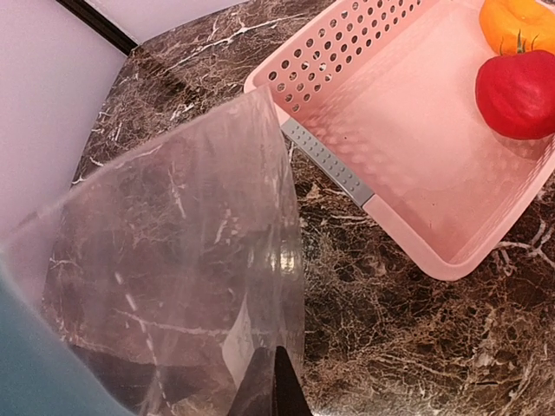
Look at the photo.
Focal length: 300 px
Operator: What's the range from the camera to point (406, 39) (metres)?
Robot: That's 0.259 m.
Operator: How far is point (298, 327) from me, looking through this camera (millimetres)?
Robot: Maybe 228 mm.
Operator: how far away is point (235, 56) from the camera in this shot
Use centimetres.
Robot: It's about 37.9 cm away.
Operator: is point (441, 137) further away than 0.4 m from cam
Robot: no
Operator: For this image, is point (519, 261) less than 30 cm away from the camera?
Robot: yes
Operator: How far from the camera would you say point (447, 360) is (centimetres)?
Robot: Estimated at 17.0 cm.
